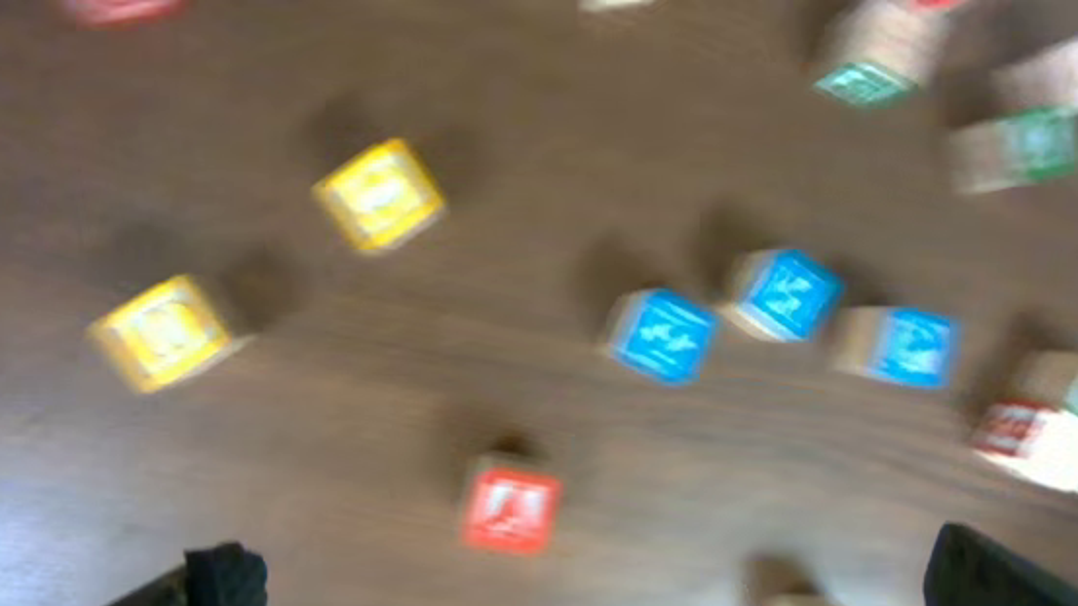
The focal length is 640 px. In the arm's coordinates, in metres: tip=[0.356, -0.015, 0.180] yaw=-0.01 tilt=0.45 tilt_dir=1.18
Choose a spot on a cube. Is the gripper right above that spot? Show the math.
Cube: pixel (166, 338)
Spot straight below the gripper: (496, 410)
Gap right in the image ≈ -0.121 m
Gap up in the image ≈ 0.031 m
Image right, in the arm's axes = (cos(yaw), sin(yaw)) = (cos(-0.01), sin(-0.01)) = (1.000, -0.010)
Image up, in the arm's axes = (-sin(yaw), cos(yaw)) = (0.010, 1.000)
Move = gap right × image right + gap up × image up = -0.121 × (1.000, -0.010) + 0.031 × (0.010, 1.000) = (-0.121, 0.032) m
Target = tip + move = (0.356, -0.015) + (-0.121, 0.032) = (0.235, 0.017) m
Distance to move = √((-0.121)² + 0.032²) = 0.125 m
Lined up (within 0.02 m)? 0.125 ≥ 0.02, so no
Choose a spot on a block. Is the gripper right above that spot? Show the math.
Block: pixel (383, 201)
Spot straight below the gripper: (496, 410)
Gap right in the image ≈ -0.045 m
Gap up in the image ≈ 0.083 m
Image right, in the arm's axes = (cos(yaw), sin(yaw)) = (cos(-0.01), sin(-0.01)) = (1.000, -0.010)
Image up, in the arm's axes = (-sin(yaw), cos(yaw)) = (0.010, 1.000)
Move = gap right × image right + gap up × image up = -0.045 × (1.000, -0.010) + 0.083 × (0.010, 1.000) = (-0.044, 0.083) m
Target = tip + move = (0.356, -0.015) + (-0.044, 0.083) = (0.312, 0.068) m
Distance to move = √((-0.044)² + 0.083²) = 0.094 m
Lined up (within 0.02 m)? 0.094 ≥ 0.02, so no
